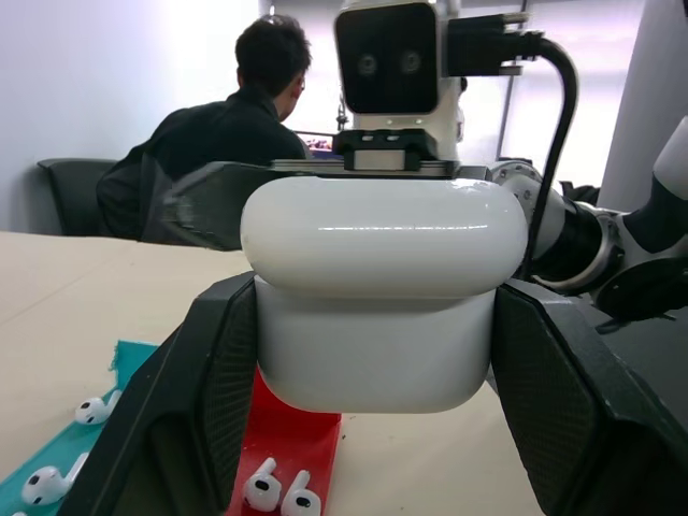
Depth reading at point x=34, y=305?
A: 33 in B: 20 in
B

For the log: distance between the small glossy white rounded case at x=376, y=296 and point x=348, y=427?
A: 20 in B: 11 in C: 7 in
B

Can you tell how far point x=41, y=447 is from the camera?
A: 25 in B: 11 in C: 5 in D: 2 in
B

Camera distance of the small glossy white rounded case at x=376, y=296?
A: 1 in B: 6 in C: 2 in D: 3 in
D

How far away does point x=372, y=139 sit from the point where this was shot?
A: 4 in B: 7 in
B

